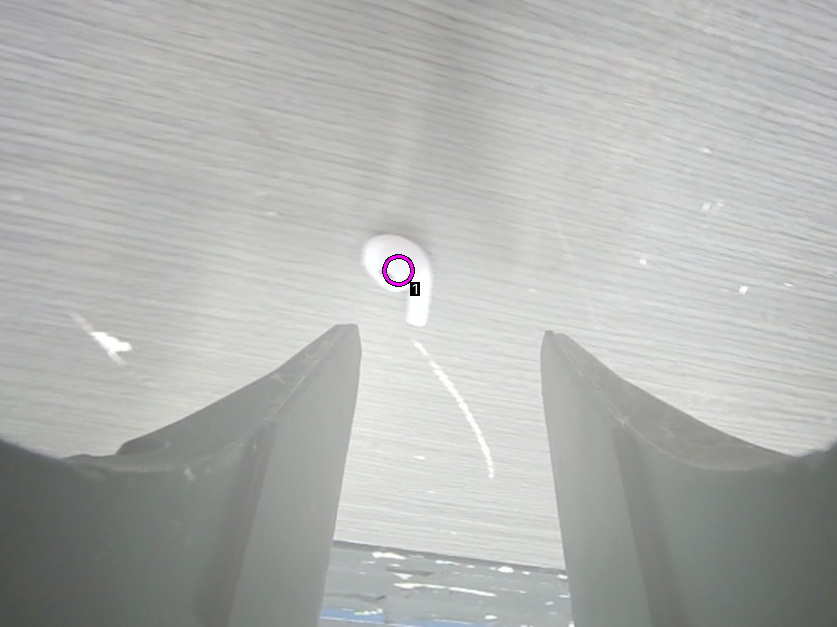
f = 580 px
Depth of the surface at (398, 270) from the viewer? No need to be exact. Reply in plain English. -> The camera's distance to the surface at (398, 270) comes out to 16 centimetres.
